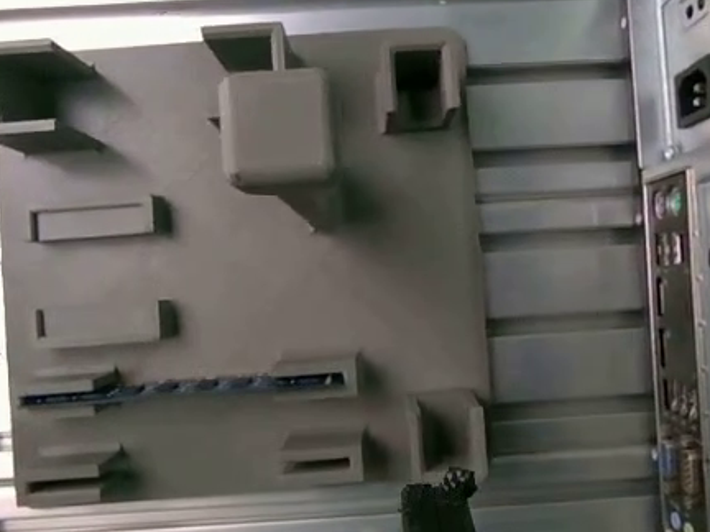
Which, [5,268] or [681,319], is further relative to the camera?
[5,268]

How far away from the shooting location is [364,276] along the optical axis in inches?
11.75

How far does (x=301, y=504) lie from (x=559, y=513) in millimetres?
120

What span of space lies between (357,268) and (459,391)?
7.2 centimetres

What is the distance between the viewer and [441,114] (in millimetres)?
288

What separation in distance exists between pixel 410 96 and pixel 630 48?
4.22 inches

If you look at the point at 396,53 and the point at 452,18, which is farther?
the point at 452,18

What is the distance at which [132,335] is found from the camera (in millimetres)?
289

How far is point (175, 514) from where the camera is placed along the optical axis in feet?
1.00

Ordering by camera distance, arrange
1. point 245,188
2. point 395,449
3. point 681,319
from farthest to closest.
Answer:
point 395,449
point 681,319
point 245,188

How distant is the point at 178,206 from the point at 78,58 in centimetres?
7.7

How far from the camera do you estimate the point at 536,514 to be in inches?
11.78

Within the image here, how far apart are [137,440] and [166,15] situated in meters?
0.20

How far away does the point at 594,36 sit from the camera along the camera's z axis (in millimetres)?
302

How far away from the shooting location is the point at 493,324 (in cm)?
30.3

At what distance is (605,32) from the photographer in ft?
0.99

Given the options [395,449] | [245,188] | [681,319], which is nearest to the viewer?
[245,188]

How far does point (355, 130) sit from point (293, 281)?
0.07 metres

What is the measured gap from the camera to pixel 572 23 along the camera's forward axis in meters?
0.30

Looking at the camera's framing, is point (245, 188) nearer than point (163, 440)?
Yes

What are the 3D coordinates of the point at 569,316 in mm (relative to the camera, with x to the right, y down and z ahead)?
(101, 24, 302)

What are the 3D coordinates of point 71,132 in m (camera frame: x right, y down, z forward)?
(-0.119, -0.056, 0.279)

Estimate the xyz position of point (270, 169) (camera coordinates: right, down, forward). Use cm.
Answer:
(-2.1, -2.4, 16.1)
